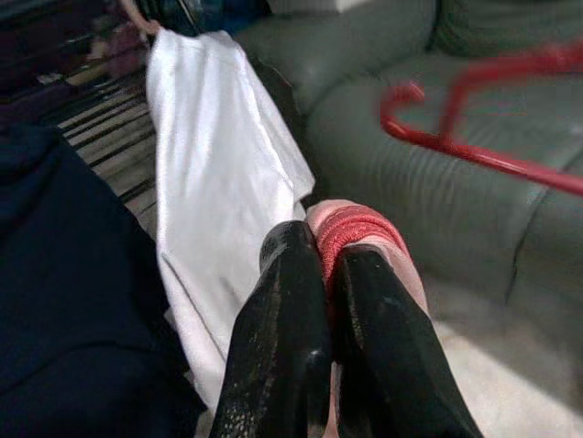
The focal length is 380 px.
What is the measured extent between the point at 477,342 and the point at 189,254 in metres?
0.776

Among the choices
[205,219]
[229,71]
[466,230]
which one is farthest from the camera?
[466,230]

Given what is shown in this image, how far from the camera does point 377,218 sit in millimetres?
90

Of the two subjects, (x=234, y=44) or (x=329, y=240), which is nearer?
(x=329, y=240)

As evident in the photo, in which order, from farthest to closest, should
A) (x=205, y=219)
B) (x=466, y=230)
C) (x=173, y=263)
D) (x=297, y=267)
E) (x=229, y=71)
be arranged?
(x=466, y=230), (x=229, y=71), (x=205, y=219), (x=173, y=263), (x=297, y=267)

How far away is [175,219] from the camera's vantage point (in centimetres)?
32.4

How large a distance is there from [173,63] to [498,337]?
0.876 meters

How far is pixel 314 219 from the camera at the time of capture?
0.091 m

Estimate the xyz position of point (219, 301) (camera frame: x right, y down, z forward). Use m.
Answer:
(-0.072, 0.082, 0.369)

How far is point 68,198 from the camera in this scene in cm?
40.5

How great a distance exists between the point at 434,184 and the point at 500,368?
453 mm

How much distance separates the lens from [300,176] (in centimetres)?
66.4

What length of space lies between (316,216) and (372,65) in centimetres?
95.5

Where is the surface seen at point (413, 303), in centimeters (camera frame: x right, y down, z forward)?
(2.2, 1.5, 6.6)

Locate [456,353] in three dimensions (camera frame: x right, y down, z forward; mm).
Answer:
(379, 309, 840)

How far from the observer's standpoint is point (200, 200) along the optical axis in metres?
0.374

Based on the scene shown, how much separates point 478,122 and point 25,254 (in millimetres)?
767

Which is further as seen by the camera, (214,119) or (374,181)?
(374,181)

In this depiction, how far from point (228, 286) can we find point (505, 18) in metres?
0.948

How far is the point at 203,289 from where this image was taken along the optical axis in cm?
34.2

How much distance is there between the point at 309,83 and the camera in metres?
0.862

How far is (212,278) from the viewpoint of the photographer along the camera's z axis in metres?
0.364

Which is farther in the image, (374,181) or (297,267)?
(374,181)
